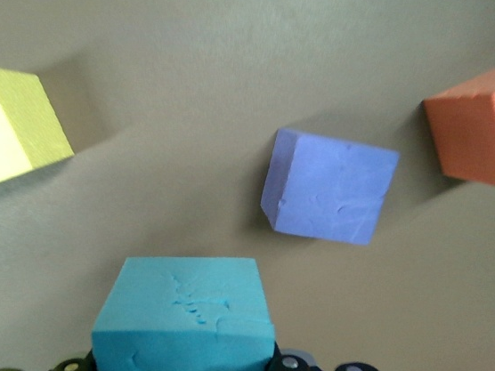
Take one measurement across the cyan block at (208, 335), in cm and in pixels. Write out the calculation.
Actual size ≈ 5.9 cm
Edges: (92, 335), (273, 335)
Size in pixels = 273 - 92 = 181 px
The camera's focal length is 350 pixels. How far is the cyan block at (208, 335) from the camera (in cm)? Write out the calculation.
Distance from the camera = focal length × actual size / size in pixels = 350 × 5.9 / 181 = 11.4 cm
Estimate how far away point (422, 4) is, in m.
0.22
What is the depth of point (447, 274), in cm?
27.6
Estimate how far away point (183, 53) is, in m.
0.23
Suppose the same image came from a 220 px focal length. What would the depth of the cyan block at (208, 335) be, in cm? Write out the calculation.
Distance from the camera = focal length × actual size / size in pixels = 220 × 5.9 / 181 = 7.2 cm
